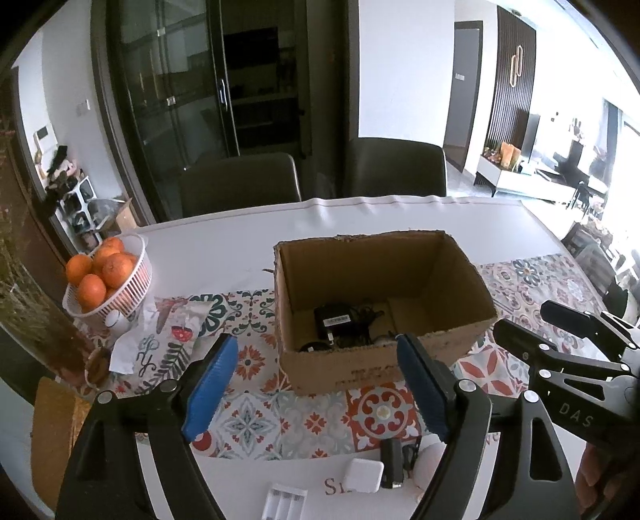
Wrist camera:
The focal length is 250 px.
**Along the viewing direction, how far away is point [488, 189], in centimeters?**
Looks like 214.2 centimeters.

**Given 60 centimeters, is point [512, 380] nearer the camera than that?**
Yes.

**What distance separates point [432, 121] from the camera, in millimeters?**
It's 1197 millimeters away.

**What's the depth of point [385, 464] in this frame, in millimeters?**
218 millimeters from the camera.

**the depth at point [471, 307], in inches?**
The depth is 10.2 inches.

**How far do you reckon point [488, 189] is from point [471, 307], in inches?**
roughly 107.1 inches

